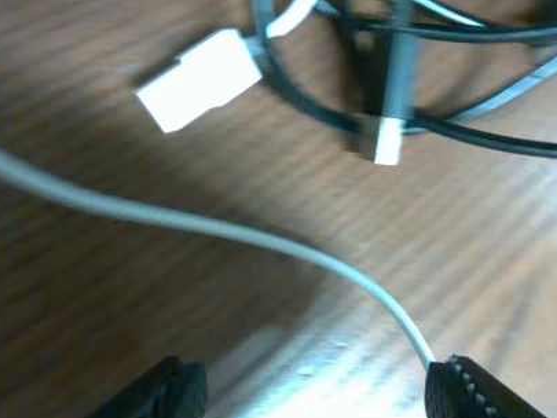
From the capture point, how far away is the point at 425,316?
136 mm

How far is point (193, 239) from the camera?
0.363 feet

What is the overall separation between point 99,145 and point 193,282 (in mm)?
38

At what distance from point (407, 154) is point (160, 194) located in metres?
0.07

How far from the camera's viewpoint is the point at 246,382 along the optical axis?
114mm

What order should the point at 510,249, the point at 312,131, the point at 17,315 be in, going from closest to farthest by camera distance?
1. the point at 17,315
2. the point at 312,131
3. the point at 510,249

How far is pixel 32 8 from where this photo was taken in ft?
0.33

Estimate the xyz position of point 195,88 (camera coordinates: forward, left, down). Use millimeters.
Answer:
(112, 20, -29)

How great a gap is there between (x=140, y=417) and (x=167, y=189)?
5.4 centimetres

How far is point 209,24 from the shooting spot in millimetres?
115

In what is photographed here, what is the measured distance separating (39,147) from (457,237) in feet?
0.39

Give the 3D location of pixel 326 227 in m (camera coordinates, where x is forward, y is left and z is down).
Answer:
(0.124, -0.014, 0.005)

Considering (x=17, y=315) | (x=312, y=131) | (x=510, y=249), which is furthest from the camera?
(x=510, y=249)

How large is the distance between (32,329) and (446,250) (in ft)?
0.38

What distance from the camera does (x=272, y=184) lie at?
0.390 ft

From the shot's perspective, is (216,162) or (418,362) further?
(418,362)

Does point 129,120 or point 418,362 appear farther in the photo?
point 418,362

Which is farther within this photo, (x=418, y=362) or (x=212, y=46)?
(x=418, y=362)

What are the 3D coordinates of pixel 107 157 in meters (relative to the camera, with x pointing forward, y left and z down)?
(0.105, 0.038, -0.012)

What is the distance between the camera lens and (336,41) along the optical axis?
12.8 cm

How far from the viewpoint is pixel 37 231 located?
0.324ft

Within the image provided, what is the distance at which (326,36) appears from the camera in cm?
12.7
